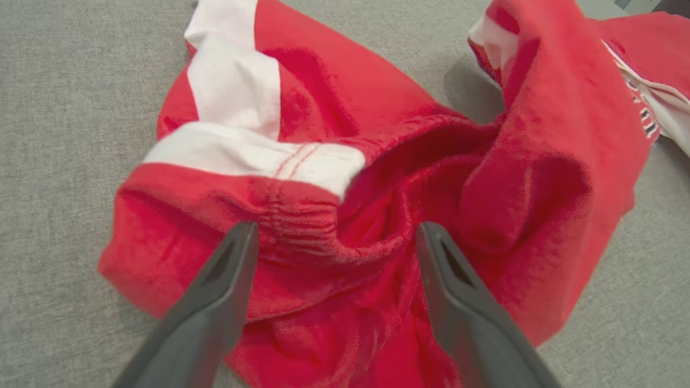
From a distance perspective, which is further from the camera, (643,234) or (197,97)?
(643,234)

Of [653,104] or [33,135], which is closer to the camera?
[33,135]

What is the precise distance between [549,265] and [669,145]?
0.280 meters

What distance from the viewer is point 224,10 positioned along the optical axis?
0.197 meters

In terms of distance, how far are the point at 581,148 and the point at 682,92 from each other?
29.0cm

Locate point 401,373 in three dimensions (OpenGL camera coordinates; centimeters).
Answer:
(2.0, -6.3, -13.7)

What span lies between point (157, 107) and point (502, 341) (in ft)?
0.555

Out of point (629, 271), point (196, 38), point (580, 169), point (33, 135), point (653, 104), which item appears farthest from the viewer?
point (653, 104)

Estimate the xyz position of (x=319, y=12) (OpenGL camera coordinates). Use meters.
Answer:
(-0.017, 0.119, -0.265)

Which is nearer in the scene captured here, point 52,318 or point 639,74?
point 52,318

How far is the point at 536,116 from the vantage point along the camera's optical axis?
0.350ft

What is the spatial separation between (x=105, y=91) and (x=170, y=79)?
0.097ft

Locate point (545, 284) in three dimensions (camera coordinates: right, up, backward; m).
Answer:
(0.055, -0.025, -0.110)

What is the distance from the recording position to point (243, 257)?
8.8 centimetres

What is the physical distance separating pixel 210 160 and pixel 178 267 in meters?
0.030

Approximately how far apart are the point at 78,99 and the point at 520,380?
192 mm

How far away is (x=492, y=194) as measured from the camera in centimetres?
11.5

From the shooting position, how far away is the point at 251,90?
16.1cm

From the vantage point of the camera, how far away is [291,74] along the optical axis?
0.174 meters

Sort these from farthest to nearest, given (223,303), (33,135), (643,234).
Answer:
1. (643,234)
2. (33,135)
3. (223,303)

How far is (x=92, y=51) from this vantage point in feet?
0.612

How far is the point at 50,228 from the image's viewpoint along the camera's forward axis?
133 mm

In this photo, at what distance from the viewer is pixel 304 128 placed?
169 mm
